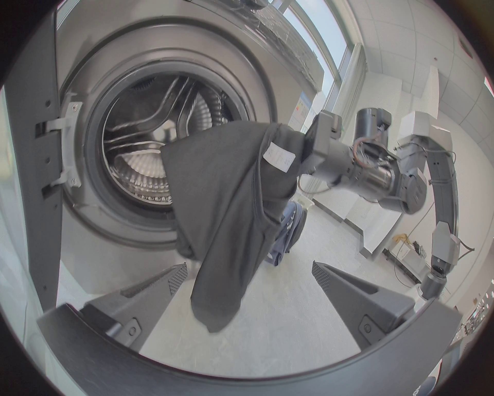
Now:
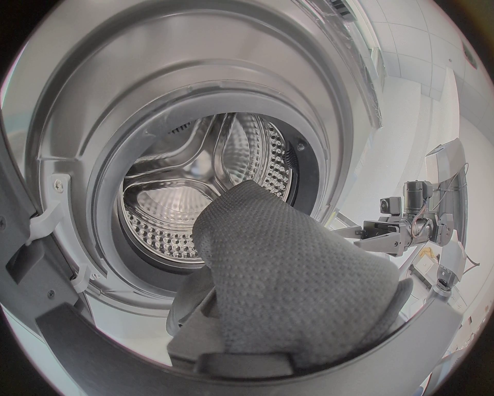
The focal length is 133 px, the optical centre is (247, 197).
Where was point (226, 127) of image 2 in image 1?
[190, 101]
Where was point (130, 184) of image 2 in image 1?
[110, 147]
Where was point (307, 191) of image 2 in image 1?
hidden
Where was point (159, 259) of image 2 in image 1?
[122, 189]
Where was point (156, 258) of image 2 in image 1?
[120, 188]
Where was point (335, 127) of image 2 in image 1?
[249, 83]
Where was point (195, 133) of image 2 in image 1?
[163, 106]
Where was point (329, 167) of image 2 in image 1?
[252, 115]
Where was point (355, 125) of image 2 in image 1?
[273, 84]
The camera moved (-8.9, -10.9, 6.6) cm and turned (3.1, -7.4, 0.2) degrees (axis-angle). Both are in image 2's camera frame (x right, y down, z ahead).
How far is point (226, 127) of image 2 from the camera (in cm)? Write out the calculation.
Same point in image 1: (190, 101)
Lens distortion: too large to triangulate
Depth by eye ≈ 35.5 cm
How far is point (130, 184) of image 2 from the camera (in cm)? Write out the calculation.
Same point in image 1: (110, 147)
Lens distortion: too large to triangulate
Depth by eye ≈ 30.1 cm
